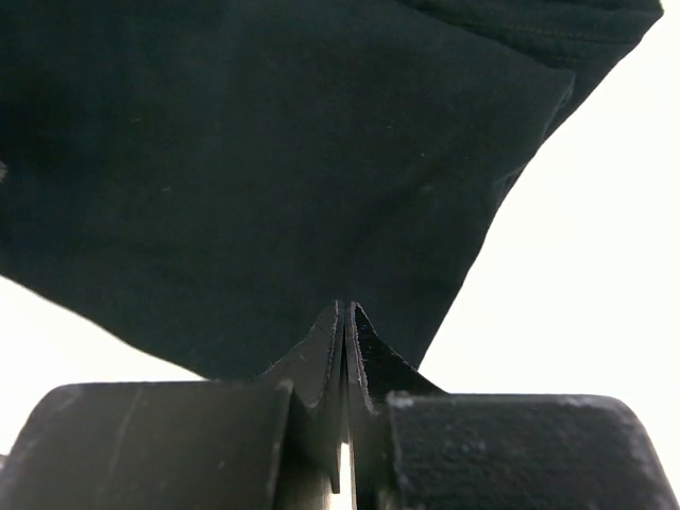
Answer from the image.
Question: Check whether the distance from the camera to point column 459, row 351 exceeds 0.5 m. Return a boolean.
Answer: false

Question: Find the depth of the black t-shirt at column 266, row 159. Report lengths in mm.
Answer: roughly 185 mm

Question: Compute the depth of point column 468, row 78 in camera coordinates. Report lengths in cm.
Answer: roughly 14.8 cm

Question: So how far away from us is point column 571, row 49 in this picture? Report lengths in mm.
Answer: roughly 143 mm

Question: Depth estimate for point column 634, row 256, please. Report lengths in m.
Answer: roughly 0.180 m

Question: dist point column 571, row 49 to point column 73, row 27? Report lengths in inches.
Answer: roughly 8.0 in

